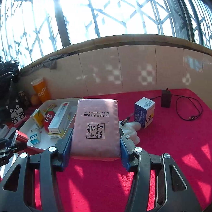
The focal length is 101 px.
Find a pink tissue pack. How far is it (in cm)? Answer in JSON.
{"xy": [96, 127], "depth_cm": 10.3}
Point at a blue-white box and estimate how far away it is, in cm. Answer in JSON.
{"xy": [144, 112], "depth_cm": 26.6}
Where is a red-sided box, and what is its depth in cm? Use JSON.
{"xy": [20, 138], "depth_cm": 18.0}
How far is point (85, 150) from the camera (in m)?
0.090
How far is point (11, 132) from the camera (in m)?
0.409
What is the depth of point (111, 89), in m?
0.539
